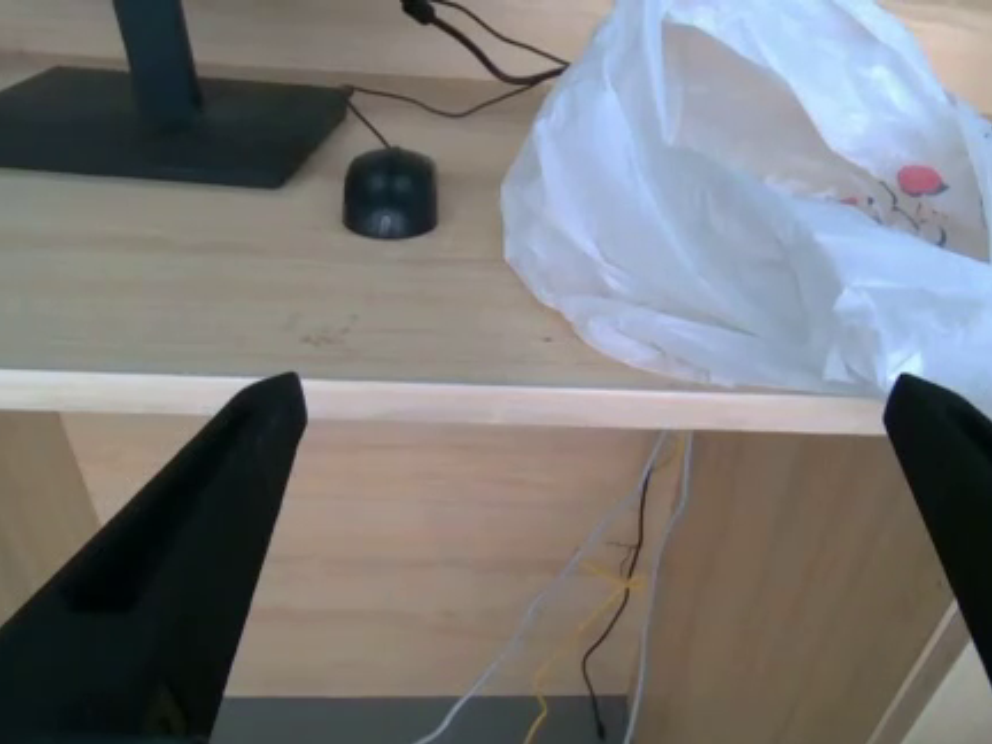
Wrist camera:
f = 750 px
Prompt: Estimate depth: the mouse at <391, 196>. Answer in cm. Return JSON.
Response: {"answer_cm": 40.7}

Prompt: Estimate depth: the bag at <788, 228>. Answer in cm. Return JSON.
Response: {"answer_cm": 24.0}

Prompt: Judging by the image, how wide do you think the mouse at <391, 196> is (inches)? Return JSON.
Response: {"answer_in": 1.9}

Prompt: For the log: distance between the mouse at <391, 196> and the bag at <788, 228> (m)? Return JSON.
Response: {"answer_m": 0.241}

